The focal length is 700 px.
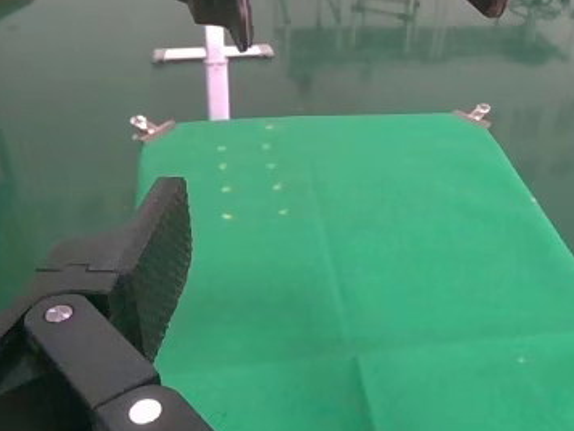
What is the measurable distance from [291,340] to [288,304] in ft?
0.199

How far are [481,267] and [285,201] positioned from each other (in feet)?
1.019

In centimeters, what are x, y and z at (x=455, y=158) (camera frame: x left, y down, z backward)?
(-27.6, -9.3, -111.7)

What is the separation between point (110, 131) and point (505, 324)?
6.036ft

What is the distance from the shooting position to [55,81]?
272.3 centimetres

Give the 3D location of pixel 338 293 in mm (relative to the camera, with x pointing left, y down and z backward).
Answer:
(-68, 97, -896)

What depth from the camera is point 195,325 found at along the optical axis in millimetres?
875

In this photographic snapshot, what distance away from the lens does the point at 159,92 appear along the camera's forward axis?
2.622 m

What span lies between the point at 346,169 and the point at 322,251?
20.1 centimetres

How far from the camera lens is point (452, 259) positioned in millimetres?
928

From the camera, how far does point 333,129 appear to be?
1223mm

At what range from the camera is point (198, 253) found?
98.6 cm

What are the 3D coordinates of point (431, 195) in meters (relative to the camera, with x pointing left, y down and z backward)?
(-0.220, -0.031, -1.044)

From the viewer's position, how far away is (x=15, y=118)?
250.8cm

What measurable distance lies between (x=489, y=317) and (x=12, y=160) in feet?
6.048

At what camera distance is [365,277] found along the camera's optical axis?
91.6 centimetres

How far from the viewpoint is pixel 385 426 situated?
0.735m
